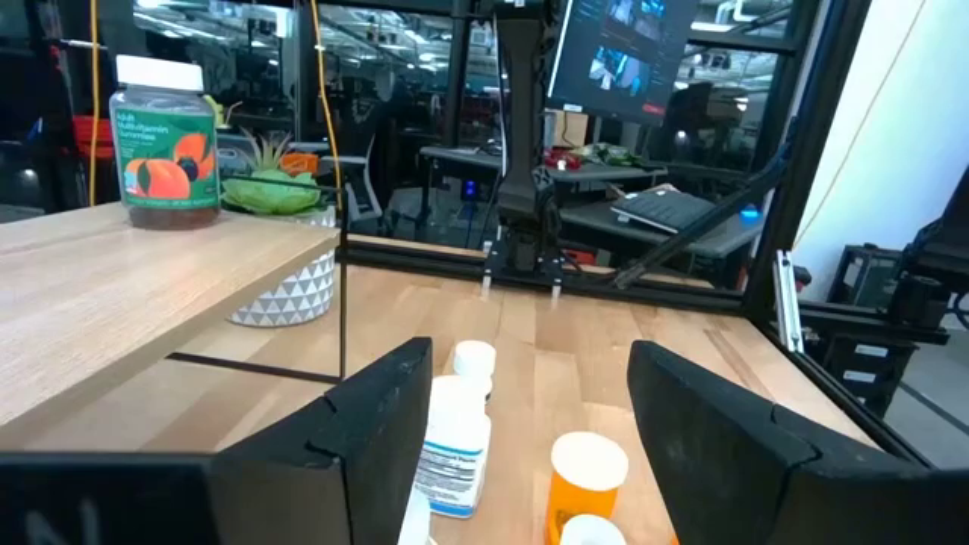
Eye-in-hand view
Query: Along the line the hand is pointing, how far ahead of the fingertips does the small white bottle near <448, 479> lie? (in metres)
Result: 0.152 metres
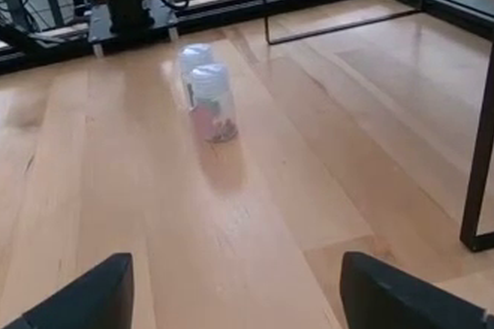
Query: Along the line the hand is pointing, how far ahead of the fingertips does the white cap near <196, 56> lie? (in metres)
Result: 0.359 metres
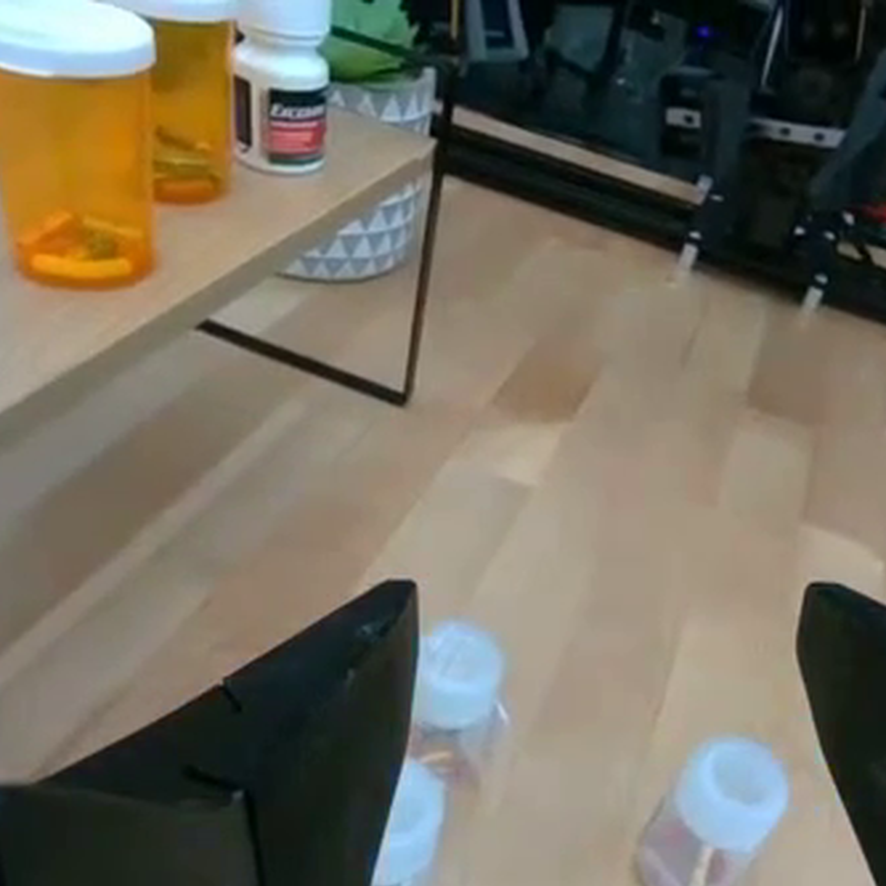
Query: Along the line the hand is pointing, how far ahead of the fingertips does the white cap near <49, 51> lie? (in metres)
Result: 0.127 metres
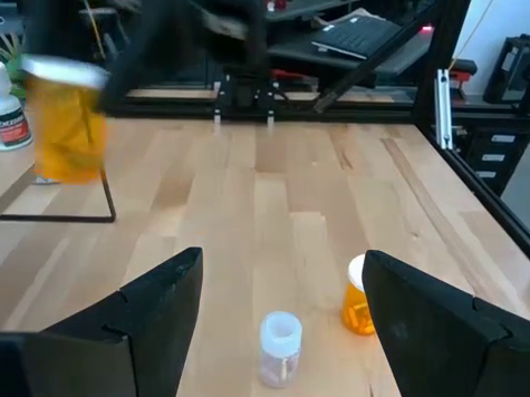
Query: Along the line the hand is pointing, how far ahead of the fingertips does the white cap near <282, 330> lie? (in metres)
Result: 0.131 metres
